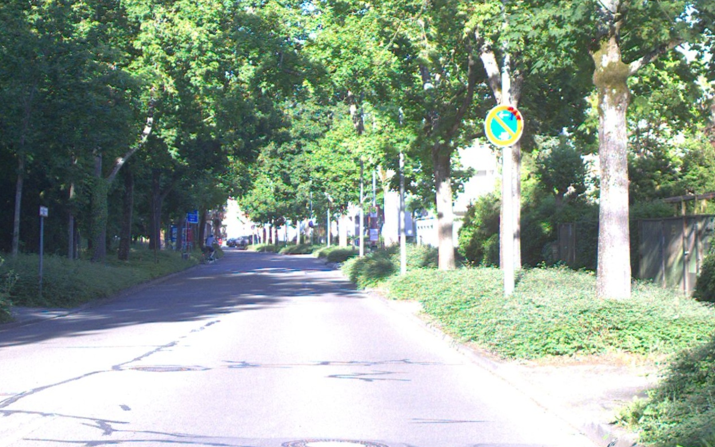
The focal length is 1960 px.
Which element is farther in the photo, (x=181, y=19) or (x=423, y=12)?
(x=181, y=19)

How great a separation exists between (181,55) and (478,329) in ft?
123

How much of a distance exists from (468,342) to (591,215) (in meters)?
29.5

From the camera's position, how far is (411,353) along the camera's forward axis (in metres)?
25.7

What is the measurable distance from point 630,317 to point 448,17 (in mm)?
17801

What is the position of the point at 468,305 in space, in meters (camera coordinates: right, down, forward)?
(1.74, 1.27, 30.89)

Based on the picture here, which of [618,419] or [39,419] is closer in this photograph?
[39,419]

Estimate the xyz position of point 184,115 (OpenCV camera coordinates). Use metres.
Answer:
(-6.03, -3.75, 68.41)

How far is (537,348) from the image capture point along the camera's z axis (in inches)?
904

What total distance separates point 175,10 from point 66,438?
52.6 metres

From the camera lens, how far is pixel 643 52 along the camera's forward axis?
25.3 metres

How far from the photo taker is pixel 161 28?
218 feet

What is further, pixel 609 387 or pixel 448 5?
pixel 448 5

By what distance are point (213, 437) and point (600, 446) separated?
3010 mm

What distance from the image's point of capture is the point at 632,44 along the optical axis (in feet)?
79.4

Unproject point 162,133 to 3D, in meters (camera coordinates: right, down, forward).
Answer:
(-6.79, -3.10, 68.22)

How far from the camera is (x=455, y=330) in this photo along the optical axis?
31.1 m

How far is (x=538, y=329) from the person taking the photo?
23.4 m

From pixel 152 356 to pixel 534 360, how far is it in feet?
16.4

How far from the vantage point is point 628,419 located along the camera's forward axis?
15.3 meters

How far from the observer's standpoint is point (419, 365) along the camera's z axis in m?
23.6

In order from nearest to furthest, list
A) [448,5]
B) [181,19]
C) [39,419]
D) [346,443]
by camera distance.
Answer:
[346,443]
[39,419]
[448,5]
[181,19]

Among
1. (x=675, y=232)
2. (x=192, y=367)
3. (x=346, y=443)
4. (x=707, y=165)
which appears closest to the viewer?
(x=346, y=443)
